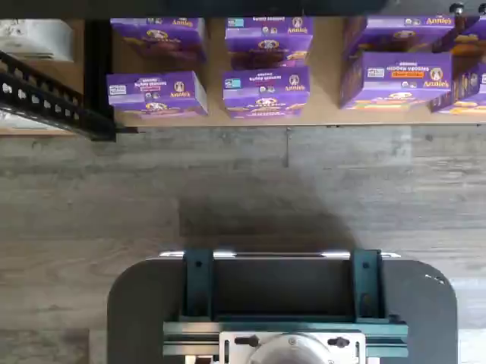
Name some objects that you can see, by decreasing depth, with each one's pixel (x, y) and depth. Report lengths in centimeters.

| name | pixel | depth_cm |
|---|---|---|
| white package | [7, 120] | 80.9 |
| purple macaroni box | [468, 38] | 80.6 |
| white package | [52, 39] | 79.6 |
| purple macaroni box | [467, 95] | 76.9 |
| purple macaroni box | [177, 38] | 76.8 |
| purple macaroni box | [372, 33] | 75.9 |
| purple macaroni box | [255, 42] | 74.3 |
| purple macaroni box | [177, 93] | 72.3 |
| purple macaroni box | [281, 92] | 72.0 |
| purple macaroni box | [389, 81] | 71.7 |
| black metal shelf frame | [26, 92] | 61.6 |

